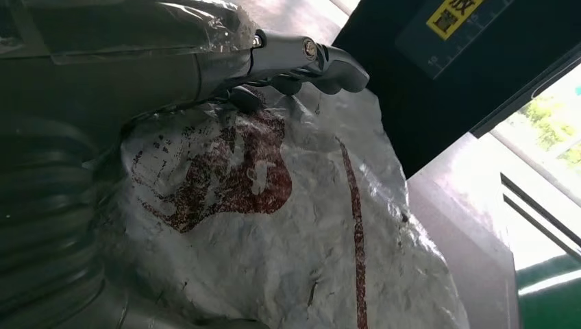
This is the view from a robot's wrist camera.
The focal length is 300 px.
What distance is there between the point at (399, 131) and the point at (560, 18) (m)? 0.144
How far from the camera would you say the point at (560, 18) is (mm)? 213
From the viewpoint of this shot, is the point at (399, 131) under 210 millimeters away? nope
